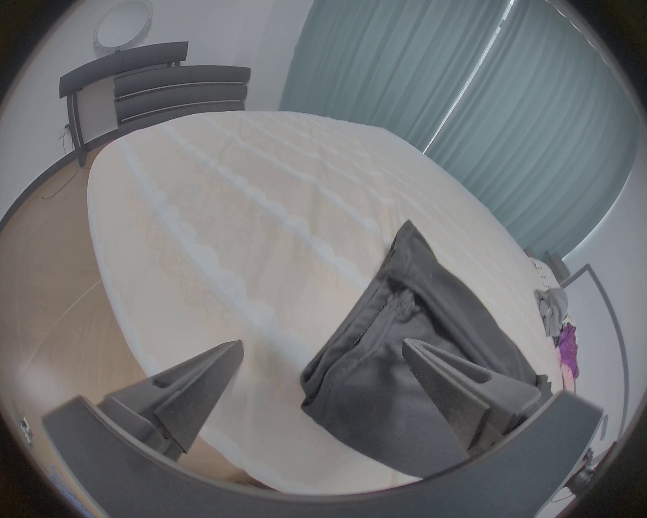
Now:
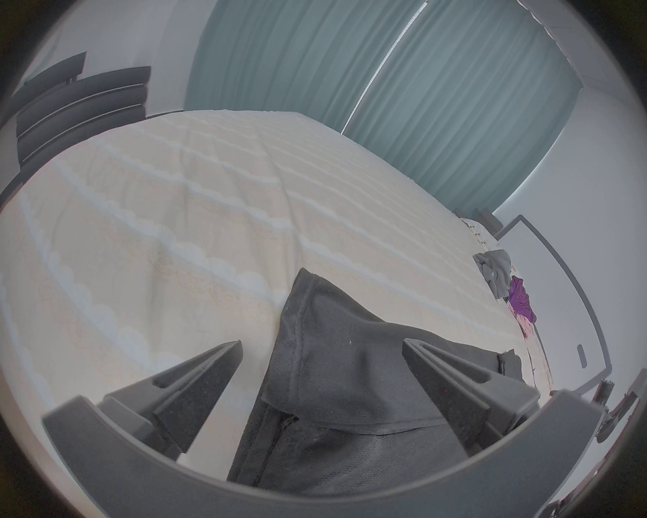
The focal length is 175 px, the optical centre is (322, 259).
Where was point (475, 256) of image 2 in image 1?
[536, 291]
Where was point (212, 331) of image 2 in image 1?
[350, 239]
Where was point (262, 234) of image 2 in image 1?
[377, 203]
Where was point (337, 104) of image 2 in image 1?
[422, 124]
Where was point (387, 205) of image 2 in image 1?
[461, 218]
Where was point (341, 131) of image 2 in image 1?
[424, 150]
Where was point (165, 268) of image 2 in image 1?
[321, 199]
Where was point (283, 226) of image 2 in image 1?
[389, 203]
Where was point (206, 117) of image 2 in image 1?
[318, 120]
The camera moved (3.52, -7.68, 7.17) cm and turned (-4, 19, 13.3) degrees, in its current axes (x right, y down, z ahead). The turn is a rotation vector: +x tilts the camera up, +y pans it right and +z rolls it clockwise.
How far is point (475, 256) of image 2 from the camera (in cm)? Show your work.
Same point in image 1: (536, 291)
Lens distortion: too large to triangulate
Depth by eye: about 56.6 cm
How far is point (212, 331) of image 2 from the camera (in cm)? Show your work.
Same point in image 1: (350, 239)
Lens distortion: too large to triangulate
Depth by eye: about 9.6 cm
